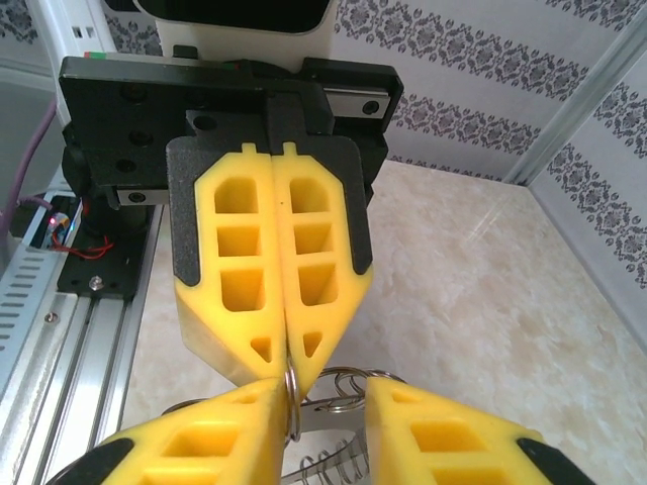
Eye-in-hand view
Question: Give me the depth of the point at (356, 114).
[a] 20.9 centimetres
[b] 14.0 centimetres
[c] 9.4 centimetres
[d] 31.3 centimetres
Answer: b

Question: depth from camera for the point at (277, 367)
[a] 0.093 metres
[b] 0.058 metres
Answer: a

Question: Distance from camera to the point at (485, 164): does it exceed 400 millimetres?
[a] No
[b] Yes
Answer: b

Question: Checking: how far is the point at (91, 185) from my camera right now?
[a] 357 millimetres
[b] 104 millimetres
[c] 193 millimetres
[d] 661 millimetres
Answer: a

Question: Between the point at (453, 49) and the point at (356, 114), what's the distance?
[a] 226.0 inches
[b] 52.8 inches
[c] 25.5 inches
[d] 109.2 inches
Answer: c

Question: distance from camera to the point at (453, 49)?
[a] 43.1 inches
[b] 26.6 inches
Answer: b

